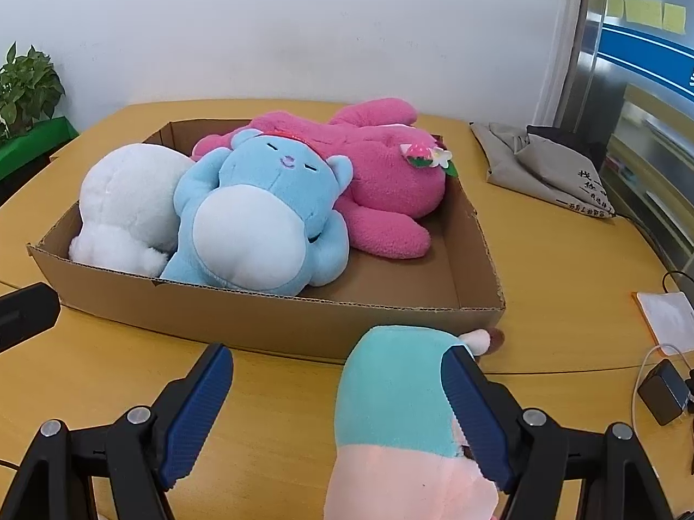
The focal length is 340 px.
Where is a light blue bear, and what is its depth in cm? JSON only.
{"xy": [259, 221], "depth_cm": 26.6}
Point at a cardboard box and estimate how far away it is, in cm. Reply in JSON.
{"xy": [450, 291], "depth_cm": 35.0}
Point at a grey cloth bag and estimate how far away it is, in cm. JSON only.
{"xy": [531, 165], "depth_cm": 56.2}
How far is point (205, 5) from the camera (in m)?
0.69
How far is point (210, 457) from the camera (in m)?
0.21
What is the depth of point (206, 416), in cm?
8.8
